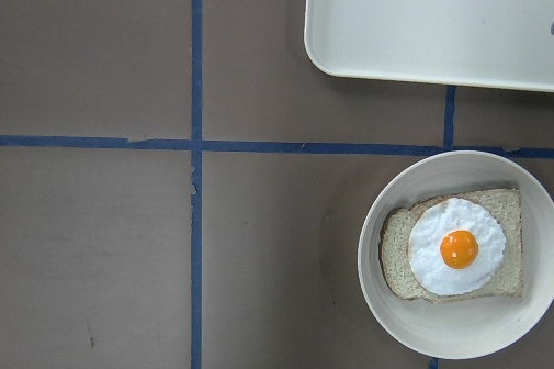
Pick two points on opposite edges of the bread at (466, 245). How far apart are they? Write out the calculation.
True size ≈ 13.7 cm
Opposite edges: (379, 252), (521, 241)
Apparent size = √((521 − 379)² + (252 − 241)²) = 142 px
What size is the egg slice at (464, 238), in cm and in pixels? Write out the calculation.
True size ≈ 9.2 cm
Opposite edges: (420, 283), (489, 213)
Apparent size = √((489 − 420)² + (283 − 213)²) = 98 px
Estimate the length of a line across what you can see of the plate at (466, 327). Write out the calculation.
True size ≈ 20.0 cm
Opposite edges: (461, 151), (461, 358)
Apparent size = 358 − 151 = 207 px
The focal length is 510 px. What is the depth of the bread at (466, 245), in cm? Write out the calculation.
Distance from the camera = focal length × true size ÷ apparent size = 510 × 13.7 ÷ 142 = 49.2 cm
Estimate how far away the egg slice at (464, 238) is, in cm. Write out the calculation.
Distance from the camera = focal length × true size ÷ apparent size = 510 × 9.2 ÷ 98 = 47.9 cm
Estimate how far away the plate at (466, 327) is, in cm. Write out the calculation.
Distance from the camera = focal length × true size ÷ apparent size = 510 × 20.0 ÷ 207 = 49.3 cm
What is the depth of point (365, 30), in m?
0.471
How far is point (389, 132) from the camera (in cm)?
48.8
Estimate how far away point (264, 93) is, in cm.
47.8
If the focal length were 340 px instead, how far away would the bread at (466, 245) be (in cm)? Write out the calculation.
Distance from the camera = focal length × true size ÷ apparent size = 340 × 13.7 ÷ 142 = 32.8 cm
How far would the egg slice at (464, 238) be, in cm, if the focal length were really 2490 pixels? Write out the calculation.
Distance from the camera = focal length × true size ÷ apparent size = 2490 × 9.2 ÷ 98 = 233.8 cm
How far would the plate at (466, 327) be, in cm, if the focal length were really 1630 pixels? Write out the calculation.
Distance from the camera = focal length × true size ÷ apparent size = 1630 × 20.0 ÷ 207 = 157.5 cm
